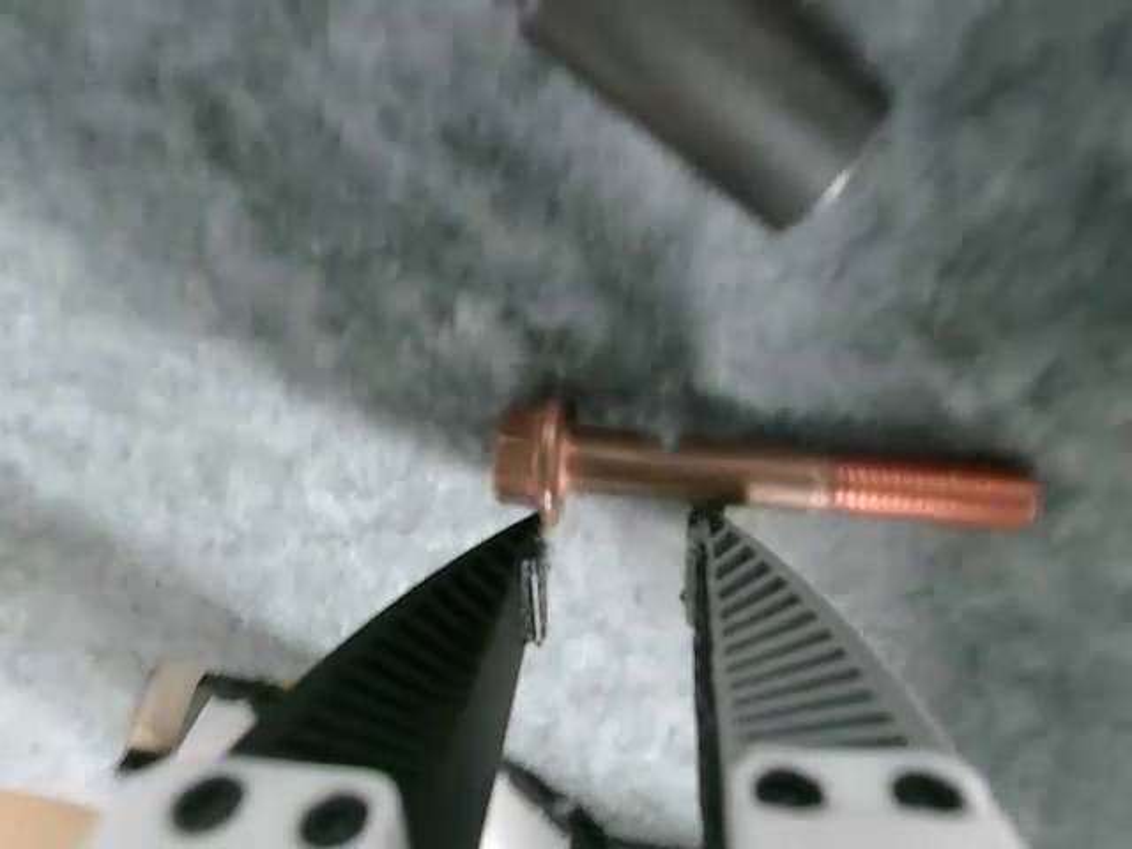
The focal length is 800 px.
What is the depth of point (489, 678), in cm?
10.4
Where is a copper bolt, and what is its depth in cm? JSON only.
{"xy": [743, 480], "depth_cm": 11.8}
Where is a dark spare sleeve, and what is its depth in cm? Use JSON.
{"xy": [708, 80], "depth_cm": 7.8}
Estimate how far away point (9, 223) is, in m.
0.126
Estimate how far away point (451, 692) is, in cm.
9.5
